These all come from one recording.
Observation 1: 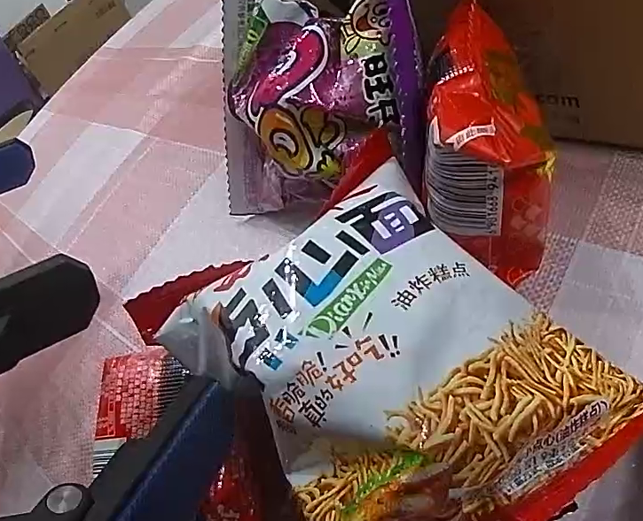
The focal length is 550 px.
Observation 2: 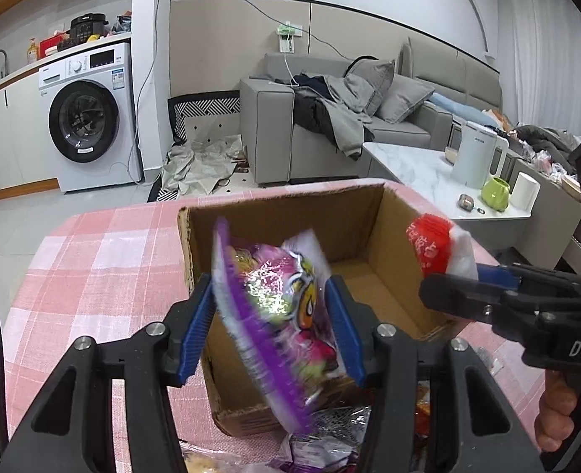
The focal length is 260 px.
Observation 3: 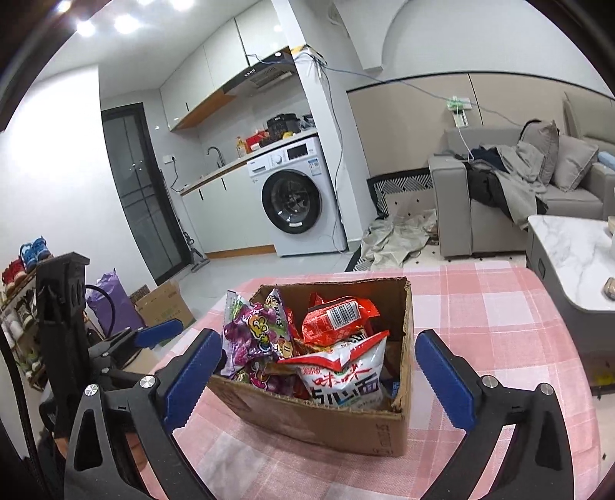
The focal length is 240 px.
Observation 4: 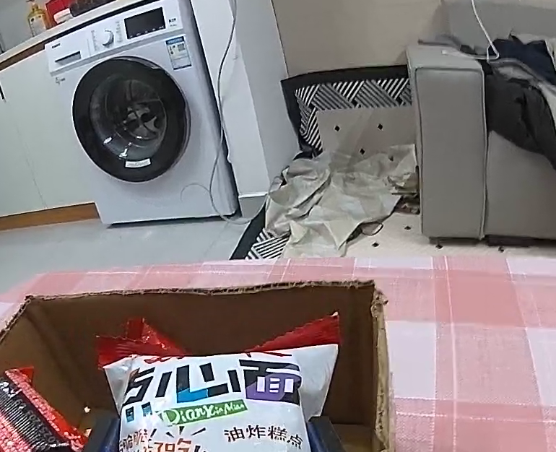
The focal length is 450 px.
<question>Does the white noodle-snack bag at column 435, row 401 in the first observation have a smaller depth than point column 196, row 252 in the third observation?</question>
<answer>Yes</answer>
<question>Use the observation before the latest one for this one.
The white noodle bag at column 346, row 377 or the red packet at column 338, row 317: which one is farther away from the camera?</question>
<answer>red packet</answer>
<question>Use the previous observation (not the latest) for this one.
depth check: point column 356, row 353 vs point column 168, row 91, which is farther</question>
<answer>point column 168, row 91</answer>
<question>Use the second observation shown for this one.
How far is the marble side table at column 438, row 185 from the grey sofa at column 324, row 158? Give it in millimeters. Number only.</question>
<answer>918</answer>
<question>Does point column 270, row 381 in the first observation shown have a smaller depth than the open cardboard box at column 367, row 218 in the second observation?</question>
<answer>Yes</answer>
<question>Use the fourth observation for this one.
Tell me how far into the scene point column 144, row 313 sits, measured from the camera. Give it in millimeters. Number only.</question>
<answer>243</answer>
